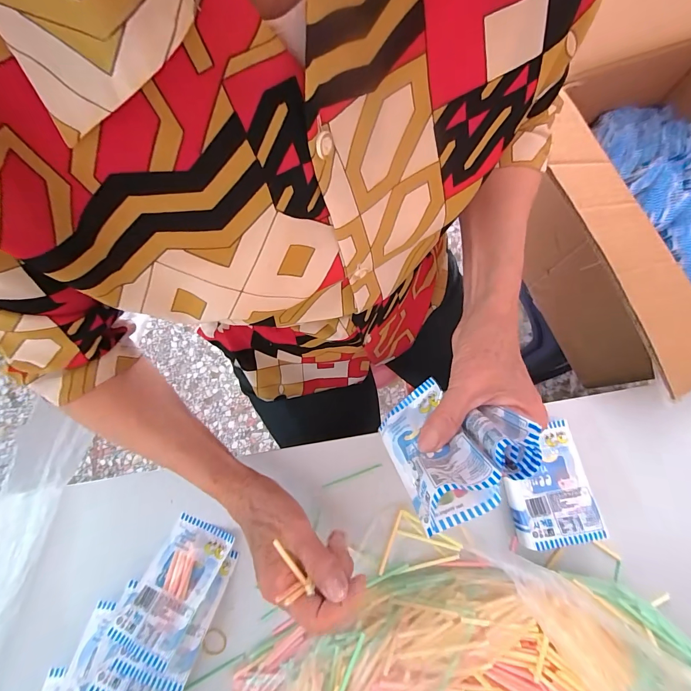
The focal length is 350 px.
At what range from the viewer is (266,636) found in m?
0.329

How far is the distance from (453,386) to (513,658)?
0.749 ft

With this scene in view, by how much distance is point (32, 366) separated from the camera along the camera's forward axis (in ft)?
0.950

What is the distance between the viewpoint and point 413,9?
0.537 feet

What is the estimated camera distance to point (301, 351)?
0.400 m

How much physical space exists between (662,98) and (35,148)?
2.646 ft

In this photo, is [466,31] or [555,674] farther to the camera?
[555,674]

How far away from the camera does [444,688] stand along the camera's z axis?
0.266m

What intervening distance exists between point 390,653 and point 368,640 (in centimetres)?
2.0

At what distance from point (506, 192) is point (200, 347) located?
1.027 metres

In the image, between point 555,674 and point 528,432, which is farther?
point 555,674

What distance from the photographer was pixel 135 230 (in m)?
0.201

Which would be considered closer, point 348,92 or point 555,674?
point 348,92

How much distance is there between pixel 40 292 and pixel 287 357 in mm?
240

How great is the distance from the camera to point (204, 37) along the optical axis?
0.141 metres

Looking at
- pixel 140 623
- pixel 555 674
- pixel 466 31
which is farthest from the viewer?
pixel 140 623

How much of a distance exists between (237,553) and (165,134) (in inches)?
13.81

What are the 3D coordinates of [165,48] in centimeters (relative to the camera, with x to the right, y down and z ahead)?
(-6.5, -10.7, 12.5)

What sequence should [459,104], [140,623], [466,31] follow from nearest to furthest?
1. [466,31]
2. [459,104]
3. [140,623]

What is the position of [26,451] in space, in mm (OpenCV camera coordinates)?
(-323, 107, 359)

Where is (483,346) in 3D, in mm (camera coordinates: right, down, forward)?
(96, 1, 243)

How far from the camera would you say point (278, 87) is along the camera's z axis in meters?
0.167

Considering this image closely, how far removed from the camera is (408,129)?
0.205 m
